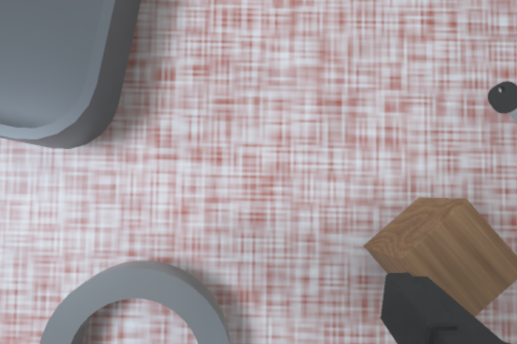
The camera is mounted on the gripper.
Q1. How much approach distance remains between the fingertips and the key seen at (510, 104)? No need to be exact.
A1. about 15 cm

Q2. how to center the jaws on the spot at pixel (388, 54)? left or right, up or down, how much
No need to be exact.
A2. right: 12 cm, up: 7 cm

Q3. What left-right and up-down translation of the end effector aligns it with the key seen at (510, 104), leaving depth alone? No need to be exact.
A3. right: 20 cm, up: 4 cm

